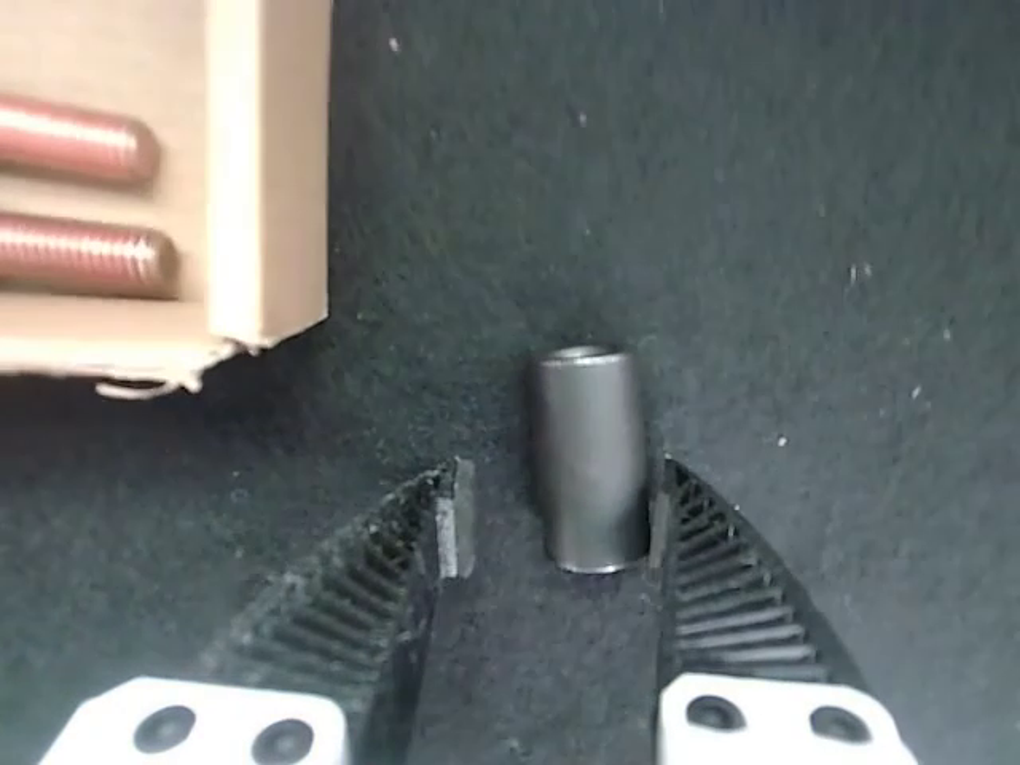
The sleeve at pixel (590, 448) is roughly 2 cm across.
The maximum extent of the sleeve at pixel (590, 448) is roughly 4 cm.
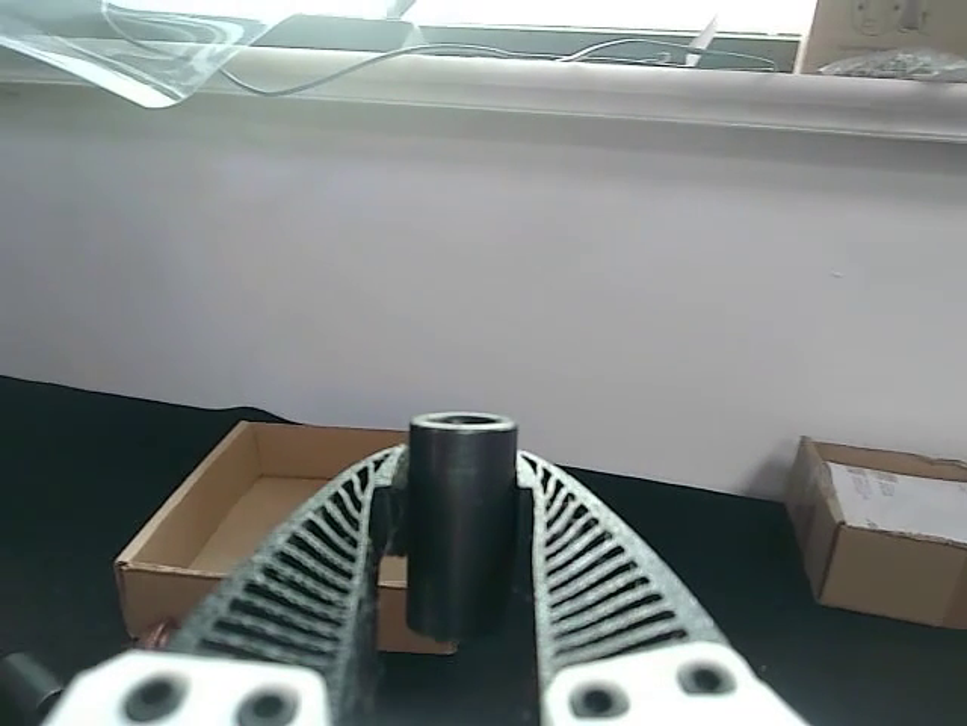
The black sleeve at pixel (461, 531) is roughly 2 cm across.
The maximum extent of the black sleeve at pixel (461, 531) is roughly 4 cm.
